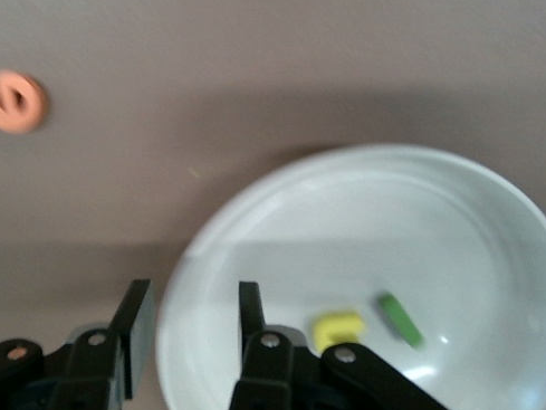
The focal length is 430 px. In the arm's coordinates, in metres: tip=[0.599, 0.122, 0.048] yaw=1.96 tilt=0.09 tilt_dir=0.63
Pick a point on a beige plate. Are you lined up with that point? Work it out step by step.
Beige plate: at (489, 216)
Spot straight below the gripper: (198, 270)
Gap right in the image ≈ 0.136 m
Gap up in the image ≈ 0.019 m
Image right, in the arm's axes = (cos(yaw), sin(yaw)) = (cos(1.96), sin(1.96)) = (-0.379, 0.925)
Image up, in the arm's axes = (-sin(yaw), cos(yaw)) = (-0.925, -0.379)
Move = gap right · image right + gap up · image up = 0.136 · (-0.379, 0.925) + 0.019 · (-0.925, -0.379) = (-0.069, 0.119) m
Target = tip + move = (0.599, 0.122) + (-0.069, 0.119) = (0.530, 0.241) m
Distance to move = √((-0.069)² + 0.119²) = 0.138 m
Lined up (within 0.02 m)? 0.138 ≥ 0.02, so no
